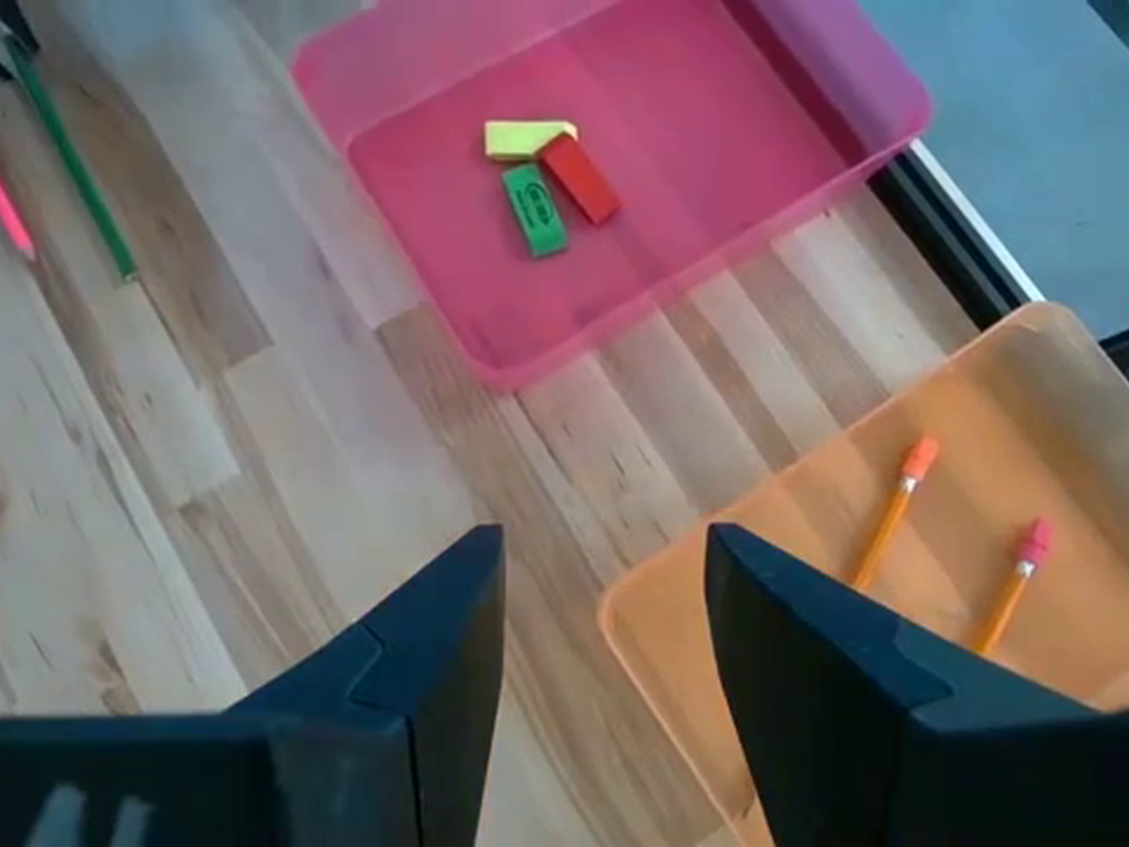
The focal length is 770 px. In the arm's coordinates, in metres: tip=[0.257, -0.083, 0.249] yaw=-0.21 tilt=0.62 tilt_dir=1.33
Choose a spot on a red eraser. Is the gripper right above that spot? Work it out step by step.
Red eraser: at (568, 163)
Spot straight below the gripper: (555, 609)
Error right in the image: about 0.006 m
Error up in the image: about 0.227 m
Image right, in the arm's axes = (cos(yaw), sin(yaw)) = (cos(-0.21), sin(-0.21)) = (0.978, -0.208)
Image up, in the arm's axes = (-sin(yaw), cos(yaw)) = (0.208, 0.978)
Move = error right * image right + error up * image up = 0.006 * (0.978, -0.208) + 0.227 * (0.208, 0.978) = (0.053, 0.221) m
Goal = tip + move = (0.257, -0.083) + (0.053, 0.221) = (0.310, 0.138) m
Length of the move = sqrt(0.053^2 + 0.221^2) = 0.227 m
Lined up (within 0.02 m)? 0.227 >= 0.02, so no
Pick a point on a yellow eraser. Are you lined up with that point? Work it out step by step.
Yellow eraser: at (516, 137)
Spot straight below the gripper: (555, 609)
Error right in the image: about -0.021 m
Error up in the image: about 0.244 m
Image right, in the arm's axes = (cos(yaw), sin(yaw)) = (cos(-0.21), sin(-0.21)) = (0.978, -0.208)
Image up, in the arm's axes = (-sin(yaw), cos(yaw)) = (0.208, 0.978)
Move = error right * image right + error up * image up = -0.021 * (0.978, -0.208) + 0.244 * (0.208, 0.978) = (0.030, 0.243) m
Goal = tip + move = (0.257, -0.083) + (0.030, 0.243) = (0.287, 0.160) m
Length of the move = sqrt(0.030^2 + 0.243^2) = 0.245 m
Lined up (within 0.02 m)? 0.245 >= 0.02, so no
